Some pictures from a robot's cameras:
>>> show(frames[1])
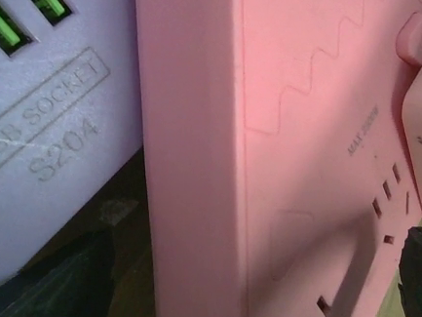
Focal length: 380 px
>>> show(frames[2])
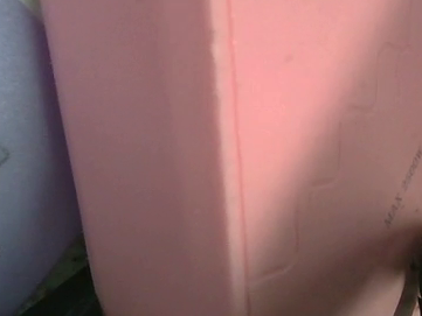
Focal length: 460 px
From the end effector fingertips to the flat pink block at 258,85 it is 5.5 cm.
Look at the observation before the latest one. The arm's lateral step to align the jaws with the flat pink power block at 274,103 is 0.3 cm right.
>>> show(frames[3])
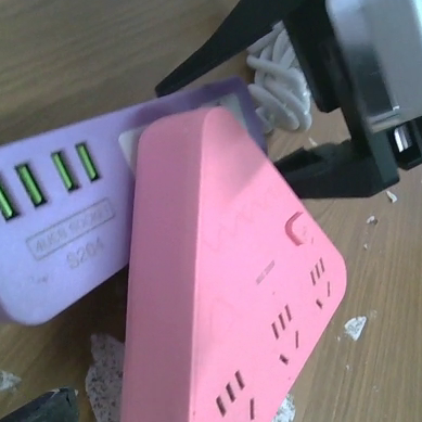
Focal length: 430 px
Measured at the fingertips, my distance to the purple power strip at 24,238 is 7.9 cm.
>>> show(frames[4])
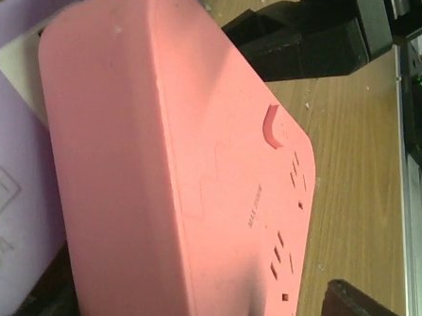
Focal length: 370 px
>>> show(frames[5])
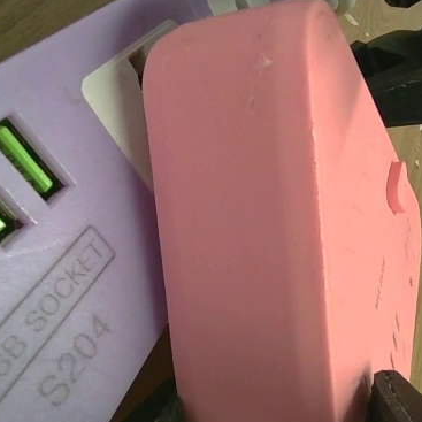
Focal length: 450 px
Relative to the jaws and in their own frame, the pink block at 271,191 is 0.2 cm left, 4.9 cm up and 0.4 cm back.
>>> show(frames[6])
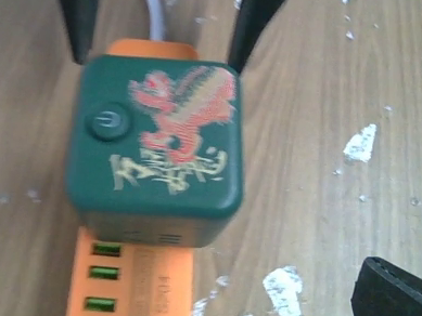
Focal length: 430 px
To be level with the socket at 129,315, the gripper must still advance 5.0 cm.
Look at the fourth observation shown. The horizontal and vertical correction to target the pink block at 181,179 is 0.4 cm left and 4.0 cm up.
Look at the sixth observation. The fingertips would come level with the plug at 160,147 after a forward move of 4.8 cm.
